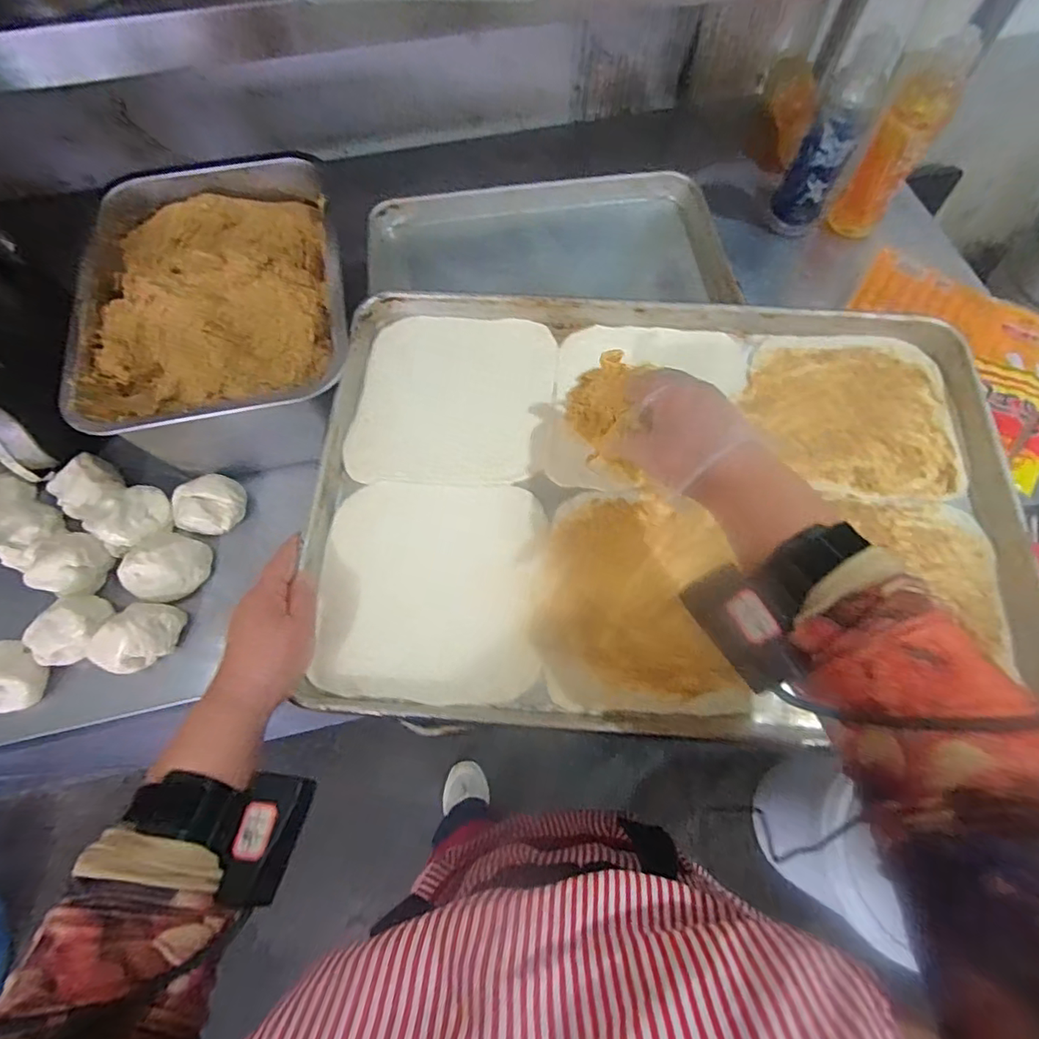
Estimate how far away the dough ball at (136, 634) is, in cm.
52.1
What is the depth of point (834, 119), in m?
0.662
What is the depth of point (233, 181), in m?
0.535
